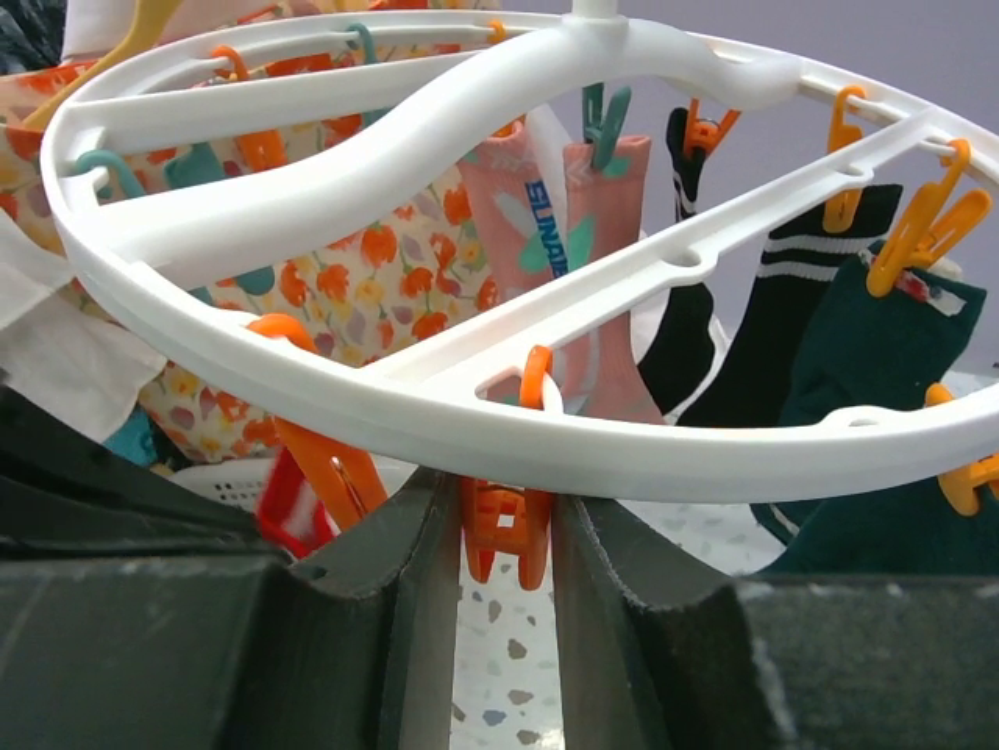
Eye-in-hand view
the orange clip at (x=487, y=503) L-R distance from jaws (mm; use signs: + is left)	+4
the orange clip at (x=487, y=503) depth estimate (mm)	131
